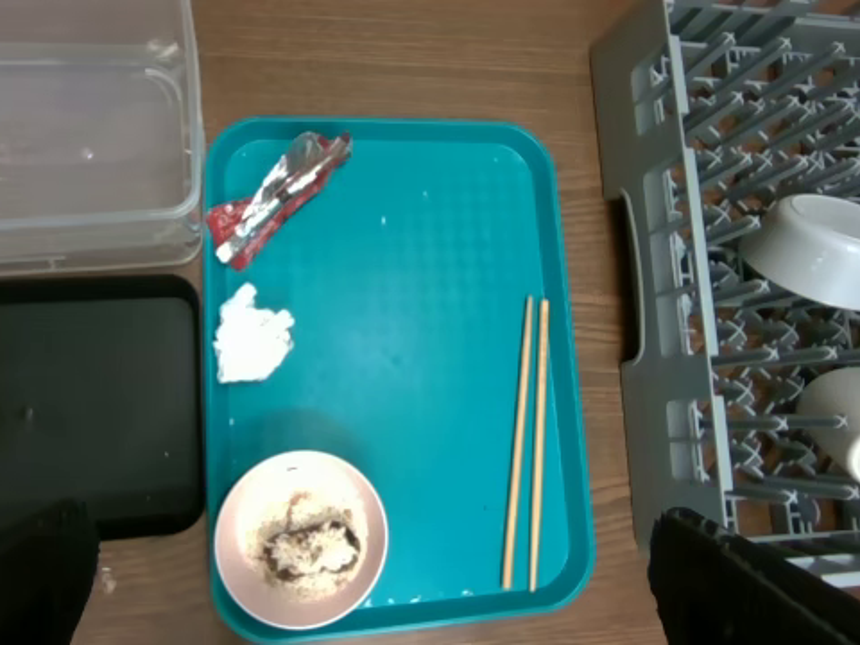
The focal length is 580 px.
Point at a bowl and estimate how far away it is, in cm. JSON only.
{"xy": [300, 473], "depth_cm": 43.1}
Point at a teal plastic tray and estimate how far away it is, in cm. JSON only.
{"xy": [404, 266], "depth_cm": 49.7}
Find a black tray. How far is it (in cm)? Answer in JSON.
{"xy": [2, 393], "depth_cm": 43.1}
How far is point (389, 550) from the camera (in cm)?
45.9
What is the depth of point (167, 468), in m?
0.44
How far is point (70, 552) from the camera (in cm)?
8.8
